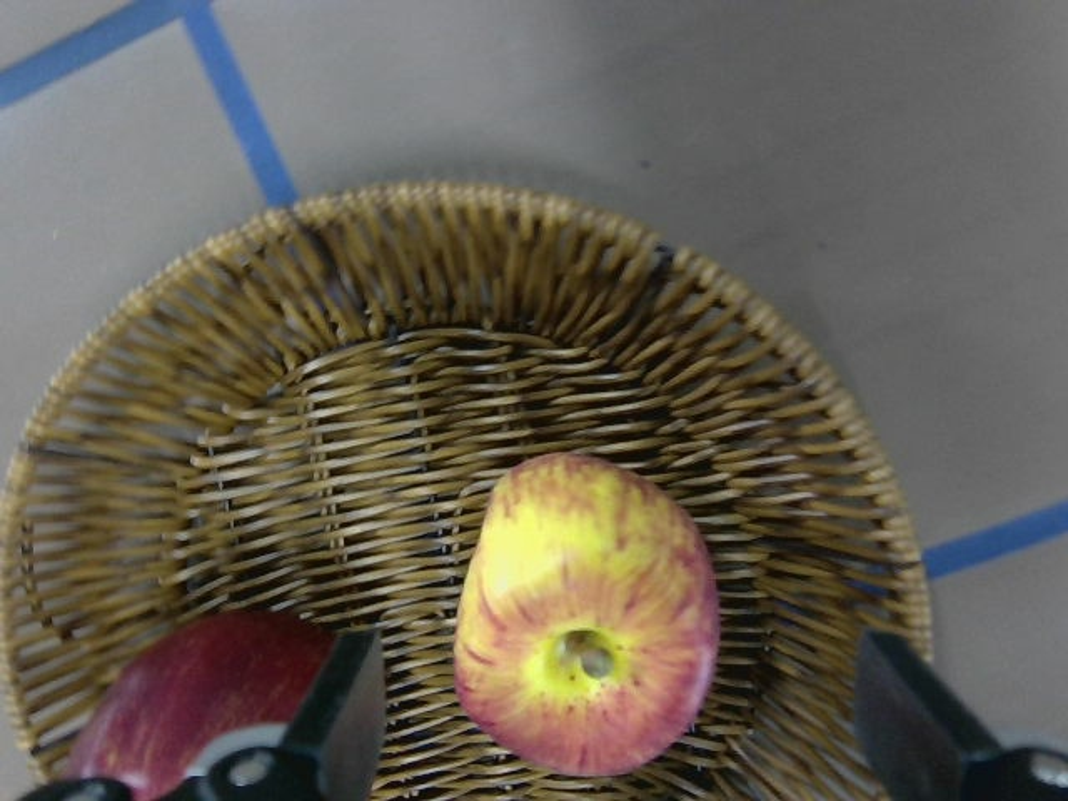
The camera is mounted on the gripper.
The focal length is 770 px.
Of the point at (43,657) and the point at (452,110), the point at (43,657) is higher.
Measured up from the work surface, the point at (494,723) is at 3 inches.
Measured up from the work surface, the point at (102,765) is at 3 inches.
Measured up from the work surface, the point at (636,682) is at 3 inches.
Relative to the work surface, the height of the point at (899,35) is 0 inches.
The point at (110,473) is 1 inch above the work surface.
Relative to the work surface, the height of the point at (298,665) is 2 inches.
